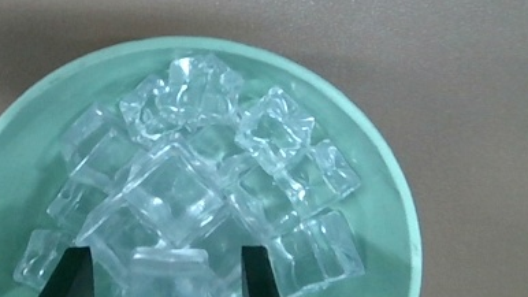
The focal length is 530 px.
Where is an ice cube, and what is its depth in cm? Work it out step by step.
Location: (316, 253)
Endpoints: (301, 223), (325, 287)
Apparent size = sqrt((325 - 301)^2 + (287 - 223)^2) = 68 px
True size: about 2.1 cm
Distance from the camera = focal length * true size / apparent size = 530 * 2.1 / 68 = 16.4 cm
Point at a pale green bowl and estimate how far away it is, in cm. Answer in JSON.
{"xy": [12, 171], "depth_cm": 16.4}
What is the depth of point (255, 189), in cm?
17.3
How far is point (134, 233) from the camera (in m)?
0.17
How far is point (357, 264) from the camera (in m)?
0.17
